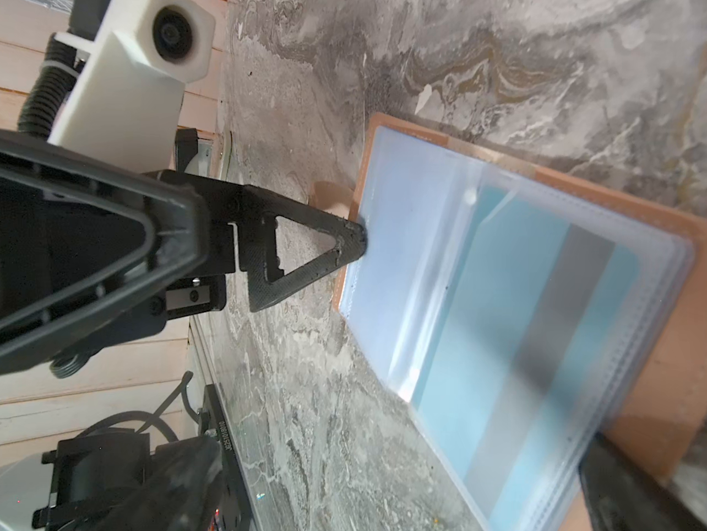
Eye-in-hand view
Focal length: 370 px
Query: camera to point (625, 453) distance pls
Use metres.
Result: Roughly 0.081 m.
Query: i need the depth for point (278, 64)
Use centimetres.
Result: The camera is 32.3 cm from point (278, 64).
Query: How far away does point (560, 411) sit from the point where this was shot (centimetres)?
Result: Point (560, 411) sits about 9.2 cm away.
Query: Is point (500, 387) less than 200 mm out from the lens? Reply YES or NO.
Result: YES
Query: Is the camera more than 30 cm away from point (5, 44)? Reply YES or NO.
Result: YES
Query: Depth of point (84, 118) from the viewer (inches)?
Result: The depth is 6.4 in.
